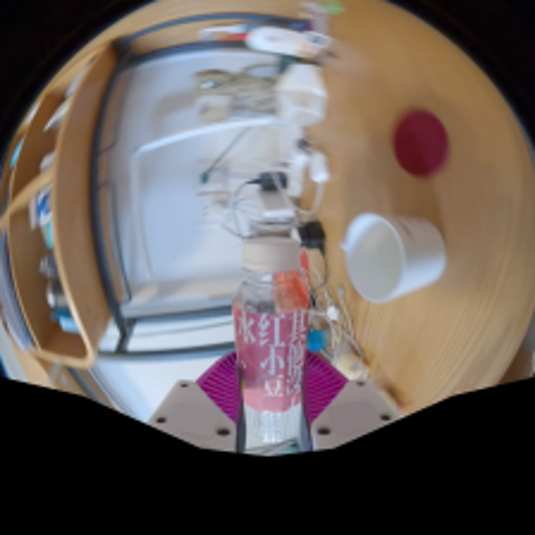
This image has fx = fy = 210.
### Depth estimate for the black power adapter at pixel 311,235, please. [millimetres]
~381 mm.

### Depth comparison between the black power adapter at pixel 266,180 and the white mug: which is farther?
The black power adapter.

